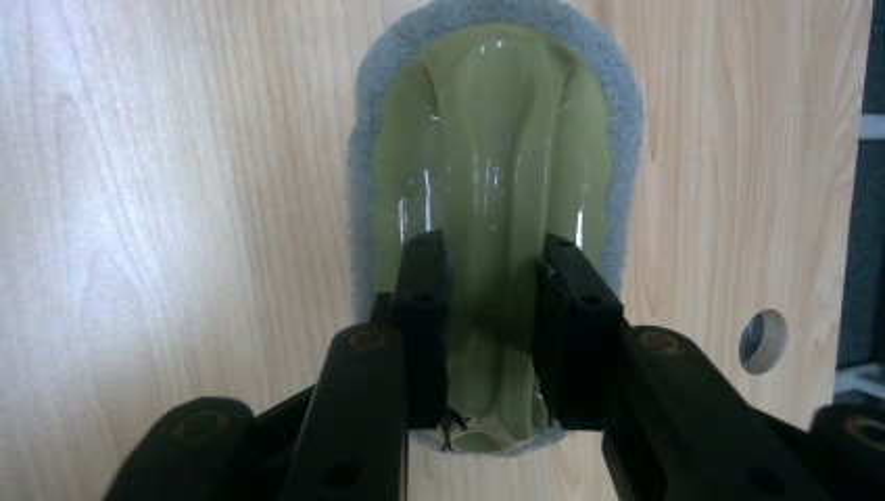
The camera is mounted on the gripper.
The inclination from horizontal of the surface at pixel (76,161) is 0 degrees.
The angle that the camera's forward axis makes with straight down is 23 degrees.
